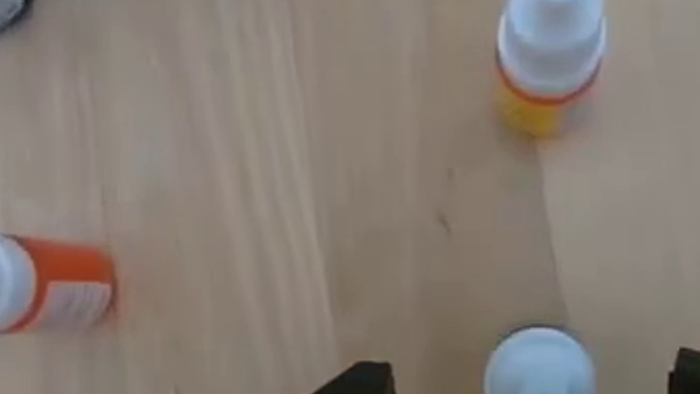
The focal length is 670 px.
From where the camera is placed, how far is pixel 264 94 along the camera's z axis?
0.493ft

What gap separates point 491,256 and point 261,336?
0.161 ft

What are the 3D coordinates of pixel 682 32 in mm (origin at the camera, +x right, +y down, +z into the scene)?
(68, -34, 131)

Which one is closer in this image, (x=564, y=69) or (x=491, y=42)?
(x=564, y=69)

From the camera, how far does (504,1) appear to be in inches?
5.56

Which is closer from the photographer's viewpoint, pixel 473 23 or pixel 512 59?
pixel 512 59

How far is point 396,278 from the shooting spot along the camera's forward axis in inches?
5.28

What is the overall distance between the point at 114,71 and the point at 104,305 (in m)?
0.050

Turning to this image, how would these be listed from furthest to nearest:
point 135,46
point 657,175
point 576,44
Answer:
point 135,46 > point 657,175 > point 576,44

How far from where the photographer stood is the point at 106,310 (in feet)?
0.481

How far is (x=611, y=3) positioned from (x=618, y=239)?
0.163ft

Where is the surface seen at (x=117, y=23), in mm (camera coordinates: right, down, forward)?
(-49, -37, 159)

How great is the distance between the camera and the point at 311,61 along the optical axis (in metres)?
0.148

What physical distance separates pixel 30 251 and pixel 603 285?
0.352ft

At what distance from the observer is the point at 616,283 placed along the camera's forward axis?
0.407 ft

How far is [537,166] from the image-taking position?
5.25 inches

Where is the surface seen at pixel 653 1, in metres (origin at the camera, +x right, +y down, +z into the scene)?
(0.063, -0.041, 0.134)

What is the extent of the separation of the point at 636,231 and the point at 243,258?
0.080 m

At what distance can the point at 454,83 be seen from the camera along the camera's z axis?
14.0 centimetres

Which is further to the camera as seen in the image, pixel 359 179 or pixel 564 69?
pixel 359 179

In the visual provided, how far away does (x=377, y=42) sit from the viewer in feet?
0.477

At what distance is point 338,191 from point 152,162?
0.041 m

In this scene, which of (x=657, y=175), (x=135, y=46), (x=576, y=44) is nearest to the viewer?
(x=576, y=44)
